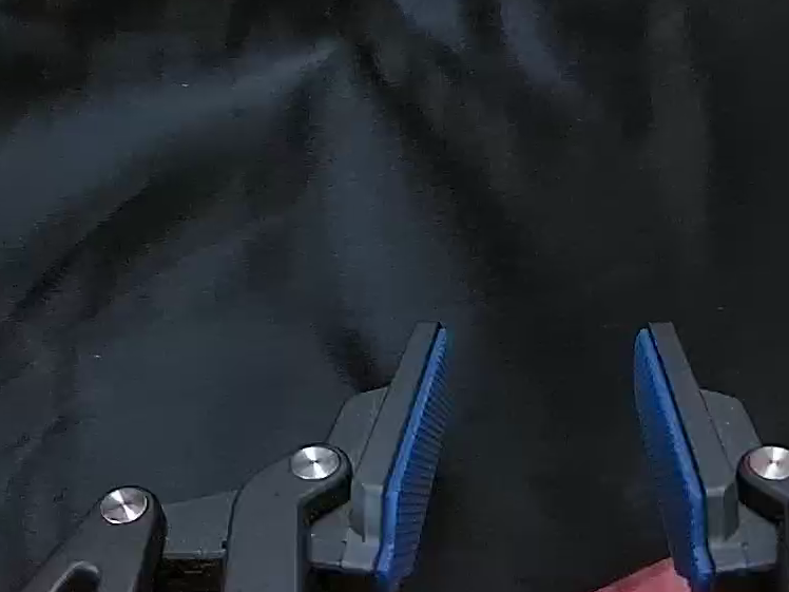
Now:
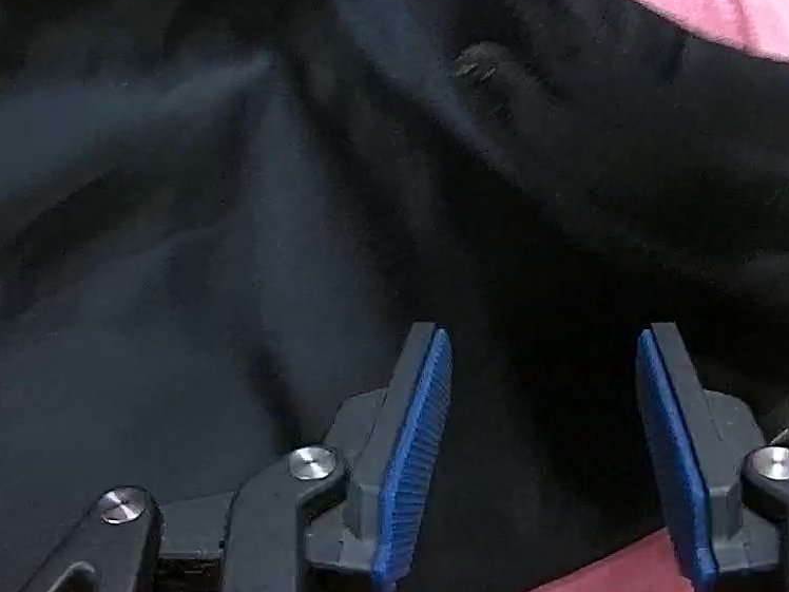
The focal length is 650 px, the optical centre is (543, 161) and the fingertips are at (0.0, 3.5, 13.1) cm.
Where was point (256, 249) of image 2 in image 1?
[332, 230]
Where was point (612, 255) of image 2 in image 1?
[708, 202]
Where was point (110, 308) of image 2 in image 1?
[189, 300]
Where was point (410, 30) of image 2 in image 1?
[473, 3]
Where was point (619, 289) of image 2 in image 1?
[715, 240]
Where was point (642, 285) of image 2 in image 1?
[739, 232]
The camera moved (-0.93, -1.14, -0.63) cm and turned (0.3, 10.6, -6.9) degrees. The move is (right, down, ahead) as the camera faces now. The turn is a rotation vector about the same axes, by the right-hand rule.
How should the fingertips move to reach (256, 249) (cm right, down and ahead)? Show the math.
Same point in image 1: (332, 230)
Lens distortion: too large to triangulate
Depth by eye ~ 14.3 cm
Right of the camera ~ -6.8 cm
Down from the camera ~ 2.1 cm
Offset = (right, down, depth) - fingertips = (-6.8, 2.1, 14.3) - (0.0, 3.5, 13.1) = (-6.8, -1.4, 1.2) cm
Between the fingers? no
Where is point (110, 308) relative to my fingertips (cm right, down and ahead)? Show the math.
Same point in image 1: (189, 300)
Lens distortion: too large to triangulate
Depth by eye ~ 11.3 cm
Right of the camera ~ -9.2 cm
Down from the camera ~ 3.1 cm
Offset = (right, down, depth) - fingertips = (-9.2, 3.1, 11.3) - (0.0, 3.5, 13.1) = (-9.2, -0.4, -1.8) cm
Between the fingers? no
